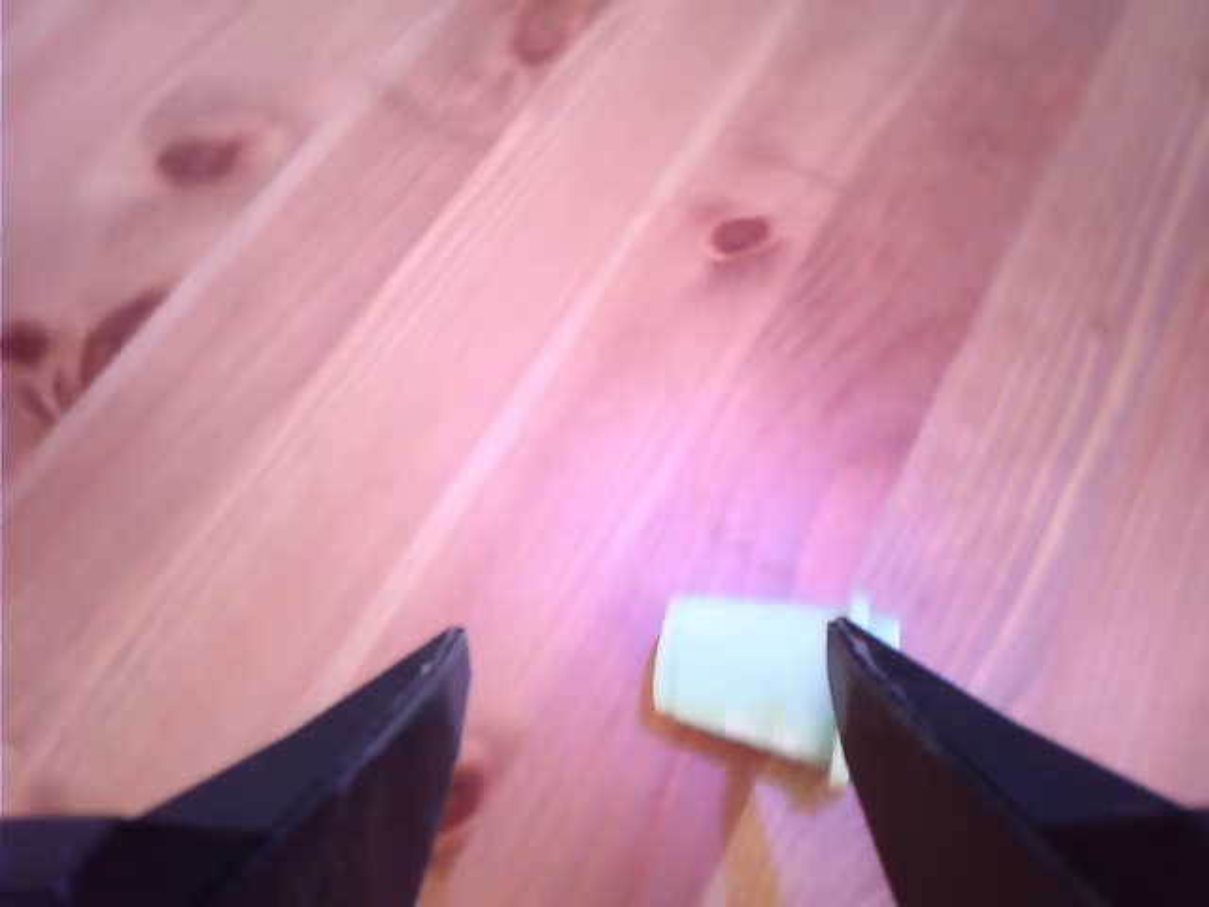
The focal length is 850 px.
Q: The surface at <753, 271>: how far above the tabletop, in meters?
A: 0.000
